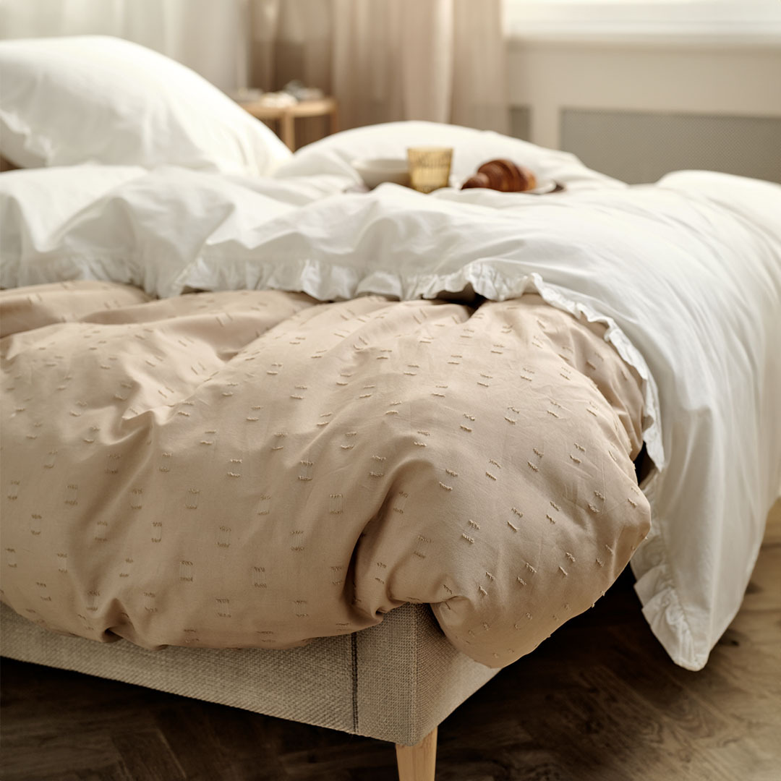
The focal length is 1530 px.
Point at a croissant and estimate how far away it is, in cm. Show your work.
Position in the image: (502, 177)
Edges: (467, 178), (536, 177)
Apparent size = √((536 - 467)² + (178 - 177)²) = 69 px
True size ≈ 13.2 cm
Depth = focal length × true size / apparent size = 1530 × 13.2 / 69 = 292.7 cm
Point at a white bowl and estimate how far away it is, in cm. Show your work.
Position in the image: (382, 171)
Edges: (352, 166), (408, 173)
Apparent size = √((408 - 352)² + (173 - 166)²) = 56 px
True size ≈ 11.2 cm
Depth = focal length × true size / apparent size = 1530 × 11.2 / 56 = 306.0 cm
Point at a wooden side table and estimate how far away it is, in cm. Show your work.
Position in the image: (294, 114)
Edges: (242, 108), (338, 114)
Apparent size = √((338 - 242)² + (114 - 108)²) = 96 px
True size ≈ 27.8 cm
Depth = focal length × true size / apparent size = 1530 × 27.8 / 96 = 443.1 cm
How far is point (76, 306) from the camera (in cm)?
238.4
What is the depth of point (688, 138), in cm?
413.8
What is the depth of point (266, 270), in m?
2.477
